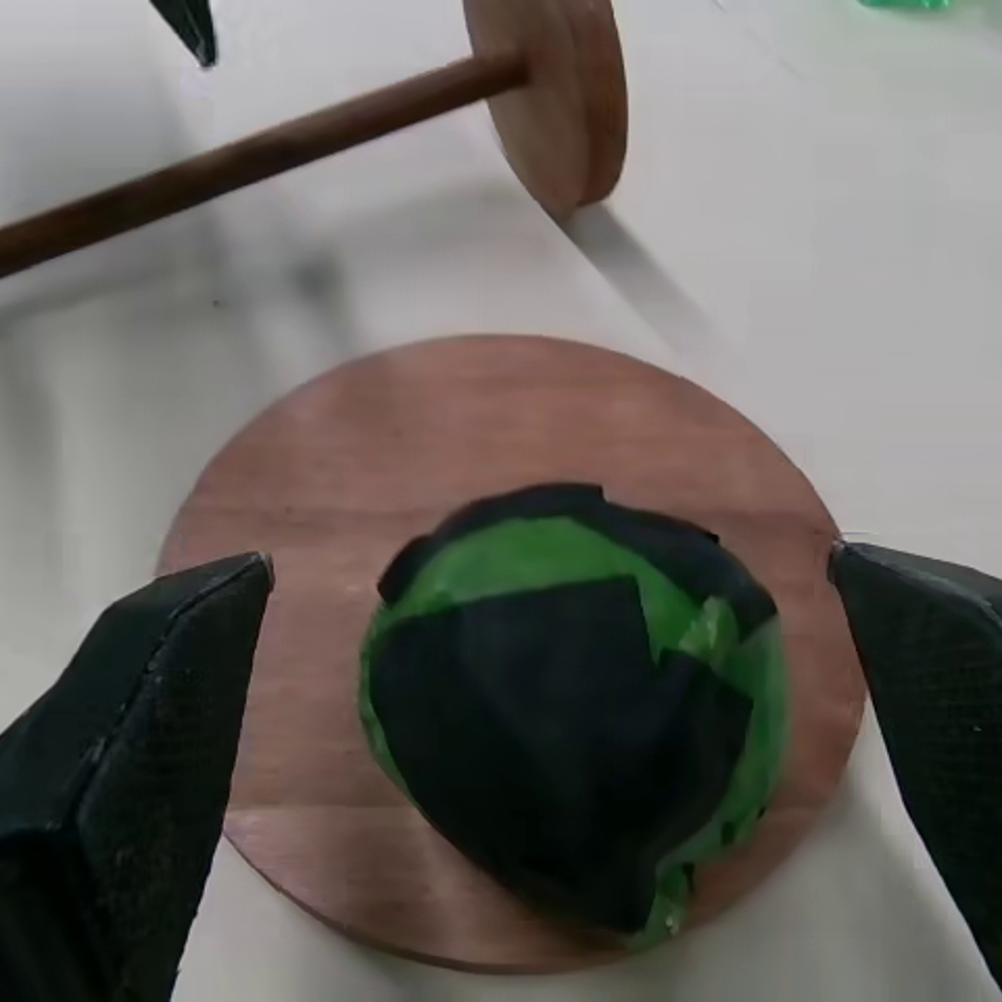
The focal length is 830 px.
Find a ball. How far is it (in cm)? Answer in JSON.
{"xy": [575, 700], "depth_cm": 9.4}
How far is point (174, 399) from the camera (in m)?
0.209
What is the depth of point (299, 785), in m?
0.139
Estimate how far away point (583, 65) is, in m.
0.204
